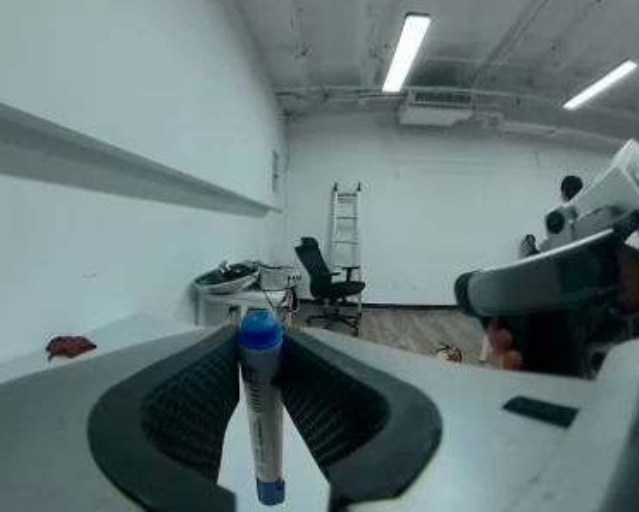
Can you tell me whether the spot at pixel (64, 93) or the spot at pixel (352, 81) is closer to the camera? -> The nearer one is the spot at pixel (64, 93).
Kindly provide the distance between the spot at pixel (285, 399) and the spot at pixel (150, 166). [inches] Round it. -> Around 41 in, point to point.
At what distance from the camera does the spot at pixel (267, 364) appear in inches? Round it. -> Close to 4 in.
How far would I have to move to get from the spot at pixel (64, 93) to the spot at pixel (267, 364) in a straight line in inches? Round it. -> Approximately 29 in.
